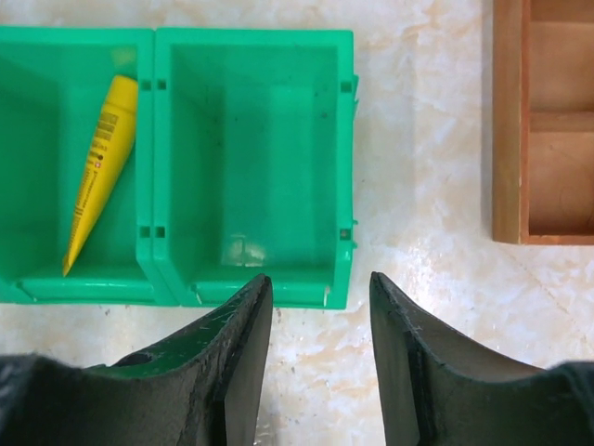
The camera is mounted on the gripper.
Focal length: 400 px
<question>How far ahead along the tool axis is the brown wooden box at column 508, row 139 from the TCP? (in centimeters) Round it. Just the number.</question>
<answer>15</answer>
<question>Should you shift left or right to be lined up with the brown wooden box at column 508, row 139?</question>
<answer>right</answer>
